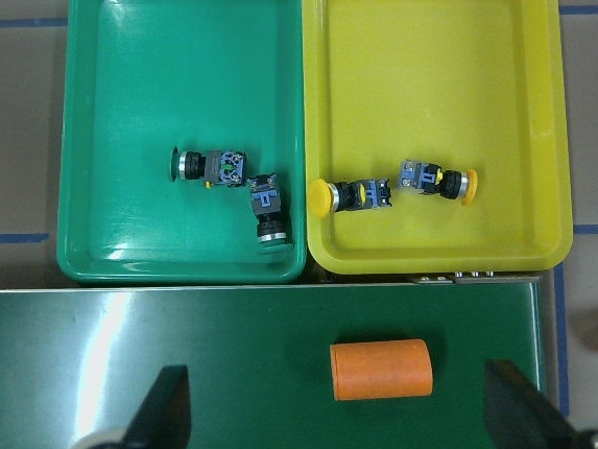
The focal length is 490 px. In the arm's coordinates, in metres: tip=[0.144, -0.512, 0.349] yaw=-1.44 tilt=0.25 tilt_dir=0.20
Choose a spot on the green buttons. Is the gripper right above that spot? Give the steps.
Green buttons: at (206, 165)
Spot straight below the gripper: (318, 305)
Error right in the picture ≈ -0.110 m
Error up in the picture ≈ 0.138 m
Picture right, in the arm's axes = (cos(yaw), sin(yaw)) = (cos(-1.44), sin(-1.44)) = (0.130, -0.991)
Picture up, in the arm's axes = (-sin(yaw), cos(yaw)) = (0.991, 0.130)
Move = error right × picture right + error up × picture up = -0.110 × (0.130, -0.991) + 0.138 × (0.991, 0.130) = (0.122, 0.127) m
Goal = tip + move = (0.144, -0.512) + (0.122, 0.127) = (0.266, -0.385) m
Length of the move = √(0.122² + 0.127²) = 0.176 m
Lined up (within 0.02 m)? 0.176 ≥ 0.02, so no
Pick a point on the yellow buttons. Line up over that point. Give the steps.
Yellow buttons: at (437, 180)
Spot straight below the gripper: (318, 305)
Error right in the picture ≈ 0.119 m
Error up in the picture ≈ 0.116 m
Picture right, in the arm's axes = (cos(yaw), sin(yaw)) = (cos(-1.44), sin(-1.44)) = (0.130, -0.991)
Picture up, in the arm's axes = (-sin(yaw), cos(yaw)) = (0.991, 0.130)
Move = error right × picture right + error up × picture up = 0.119 × (0.130, -0.991) + 0.116 × (0.991, 0.130) = (0.130, -0.103) m
Goal = tip + move = (0.144, -0.512) + (0.130, -0.103) = (0.274, -0.615) m
Length of the move = √(0.130² + (-0.103)²) = 0.166 m
Lined up before moving (within 0.02 m)? 0.166 ≥ 0.02, so no
